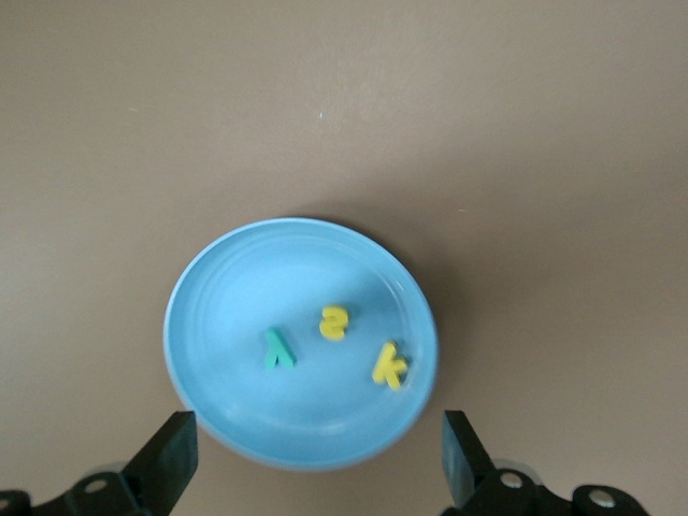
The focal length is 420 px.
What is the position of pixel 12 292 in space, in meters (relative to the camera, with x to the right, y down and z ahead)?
(-0.269, 0.024, 0.332)

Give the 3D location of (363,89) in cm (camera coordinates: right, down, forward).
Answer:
(1.1, -11.6, 27.8)

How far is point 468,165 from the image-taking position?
11.25 inches

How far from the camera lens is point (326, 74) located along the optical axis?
27.7cm

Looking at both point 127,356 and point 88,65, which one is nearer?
point 88,65

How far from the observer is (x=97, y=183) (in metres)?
0.305

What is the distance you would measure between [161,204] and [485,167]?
0.234m

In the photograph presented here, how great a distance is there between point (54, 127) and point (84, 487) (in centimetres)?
28.7

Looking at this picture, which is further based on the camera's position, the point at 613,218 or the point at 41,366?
the point at 41,366

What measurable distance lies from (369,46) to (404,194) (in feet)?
0.325

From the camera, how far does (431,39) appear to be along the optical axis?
0.268m

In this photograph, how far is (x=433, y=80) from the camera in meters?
0.274

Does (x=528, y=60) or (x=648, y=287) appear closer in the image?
(x=528, y=60)

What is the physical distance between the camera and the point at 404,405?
31.6cm

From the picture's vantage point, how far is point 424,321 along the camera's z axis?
29.2 centimetres

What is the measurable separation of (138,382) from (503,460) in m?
0.311

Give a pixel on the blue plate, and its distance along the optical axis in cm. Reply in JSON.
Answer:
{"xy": [215, 312], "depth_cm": 31.5}

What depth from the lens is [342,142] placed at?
28.7 cm
